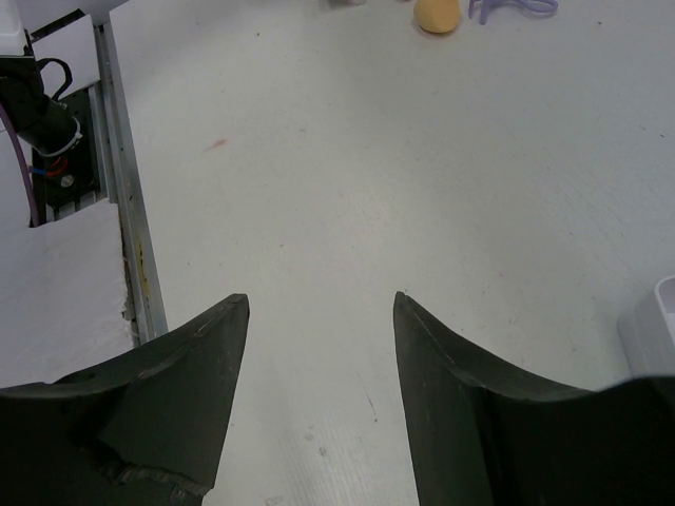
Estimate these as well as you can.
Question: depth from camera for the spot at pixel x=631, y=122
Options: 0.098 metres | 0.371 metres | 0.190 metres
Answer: 0.371 metres

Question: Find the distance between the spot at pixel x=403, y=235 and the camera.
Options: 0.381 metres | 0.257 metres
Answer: 0.381 metres

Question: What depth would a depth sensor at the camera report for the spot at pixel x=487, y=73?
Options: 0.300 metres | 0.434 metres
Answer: 0.434 metres

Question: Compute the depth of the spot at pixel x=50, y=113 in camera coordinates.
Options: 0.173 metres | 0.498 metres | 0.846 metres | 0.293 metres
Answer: 0.498 metres

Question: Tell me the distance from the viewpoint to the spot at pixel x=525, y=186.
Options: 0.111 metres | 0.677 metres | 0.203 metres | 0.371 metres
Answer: 0.371 metres

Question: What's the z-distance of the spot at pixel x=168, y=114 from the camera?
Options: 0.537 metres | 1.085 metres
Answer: 0.537 metres

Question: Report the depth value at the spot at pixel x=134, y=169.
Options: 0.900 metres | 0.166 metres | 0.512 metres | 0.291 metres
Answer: 0.512 metres

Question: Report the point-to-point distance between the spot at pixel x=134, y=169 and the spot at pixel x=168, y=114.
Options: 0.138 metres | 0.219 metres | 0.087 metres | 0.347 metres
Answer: 0.087 metres

